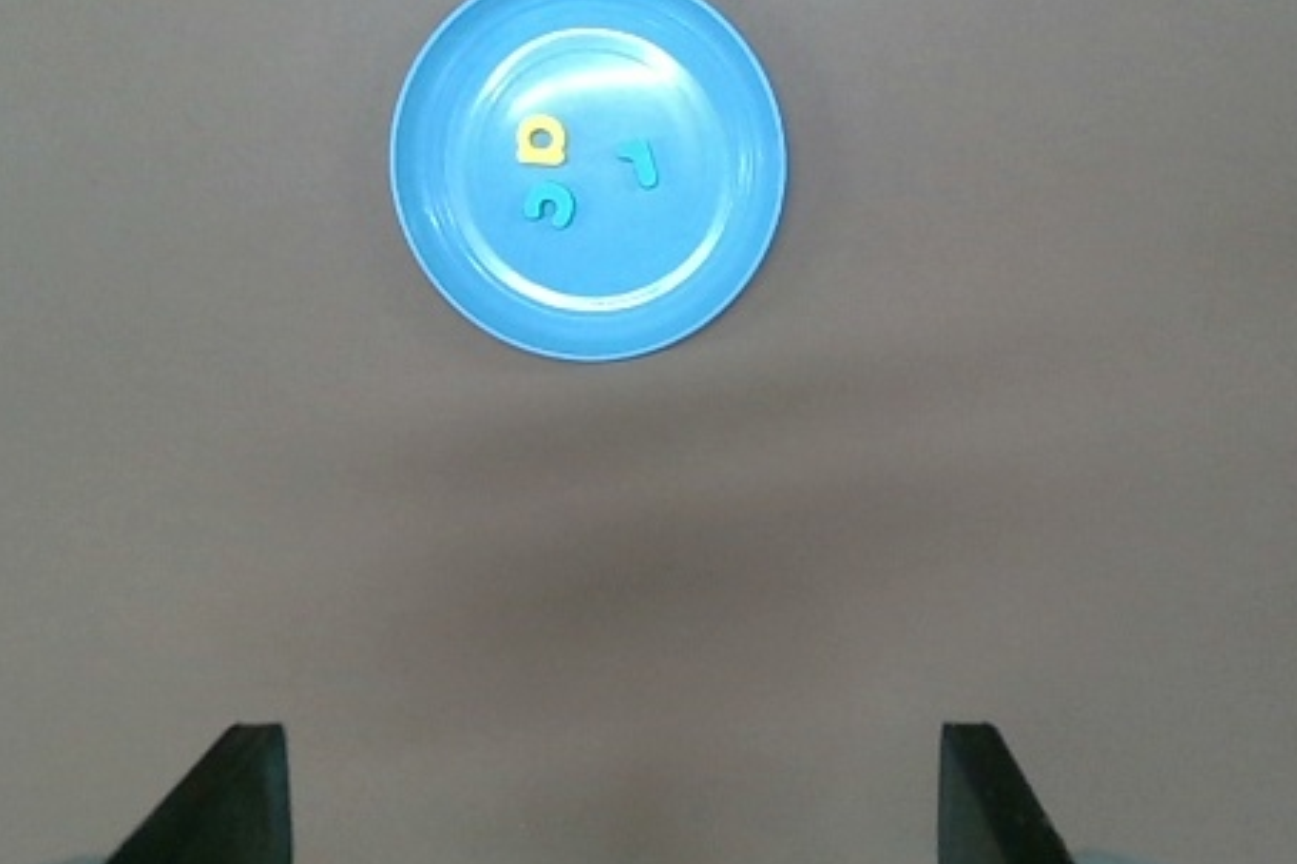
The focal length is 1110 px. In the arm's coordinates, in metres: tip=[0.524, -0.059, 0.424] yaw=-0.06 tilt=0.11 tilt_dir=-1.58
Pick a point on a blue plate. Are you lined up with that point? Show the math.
Blue plate: at (585, 118)
Going straight down, the gripper lands at: (662, 291)
Offset right in the picture ≈ -0.036 m
Offset up in the picture ≈ 0.090 m
Picture right, in the arm's axes = (cos(yaw), sin(yaw)) = (cos(-0.06), sin(-0.06)) = (0.998, -0.060)
Picture up, in the arm's axes = (-sin(yaw), cos(yaw)) = (0.060, 0.998)
Move = offset right × picture right + offset up × picture up = -0.036 × (0.998, -0.060) + 0.090 × (0.060, 0.998) = (-0.031, 0.092) m
New position = tip + move = (0.524, -0.059) + (-0.031, 0.092) = (0.493, 0.033) m
Length of the move = √((-0.031)² + 0.092²) = 0.097 m
Lined up (within 0.02 m)? 0.097 ≥ 0.02, so no
